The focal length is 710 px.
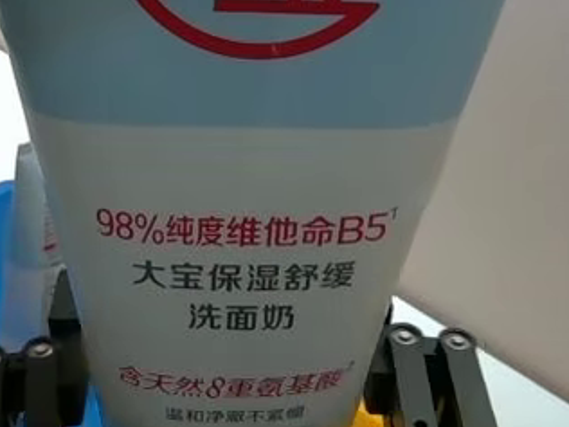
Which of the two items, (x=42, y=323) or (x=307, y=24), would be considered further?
(x=42, y=323)

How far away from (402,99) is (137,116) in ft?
0.109

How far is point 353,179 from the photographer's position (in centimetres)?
9.7

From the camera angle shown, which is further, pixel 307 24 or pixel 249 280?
pixel 249 280

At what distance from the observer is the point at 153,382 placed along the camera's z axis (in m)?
0.119

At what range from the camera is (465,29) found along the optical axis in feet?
0.287

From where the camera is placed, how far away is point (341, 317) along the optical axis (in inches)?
4.49

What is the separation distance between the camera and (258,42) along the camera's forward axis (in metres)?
0.083

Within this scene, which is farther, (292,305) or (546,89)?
(546,89)

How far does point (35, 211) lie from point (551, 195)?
1.167 feet

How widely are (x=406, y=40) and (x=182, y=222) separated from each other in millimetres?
38

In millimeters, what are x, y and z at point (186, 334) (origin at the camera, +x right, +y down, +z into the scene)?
(-16, 19, 111)

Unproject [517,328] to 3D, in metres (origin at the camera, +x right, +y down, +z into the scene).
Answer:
(0.171, 0.086, 0.549)

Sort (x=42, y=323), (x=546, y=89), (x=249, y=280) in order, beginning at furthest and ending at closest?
(x=546, y=89) > (x=42, y=323) > (x=249, y=280)

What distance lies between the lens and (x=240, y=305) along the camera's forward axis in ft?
0.355

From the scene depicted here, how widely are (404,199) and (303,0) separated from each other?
0.113 ft

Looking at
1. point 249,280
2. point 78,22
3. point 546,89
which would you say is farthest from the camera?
point 546,89

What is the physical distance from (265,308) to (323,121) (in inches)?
1.30

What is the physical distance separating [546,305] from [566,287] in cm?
2.1

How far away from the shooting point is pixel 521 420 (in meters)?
0.499

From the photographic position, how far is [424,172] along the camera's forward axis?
0.334 feet

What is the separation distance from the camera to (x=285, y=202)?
9.7 centimetres

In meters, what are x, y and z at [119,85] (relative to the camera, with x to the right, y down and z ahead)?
(-0.020, -0.016, 0.085)
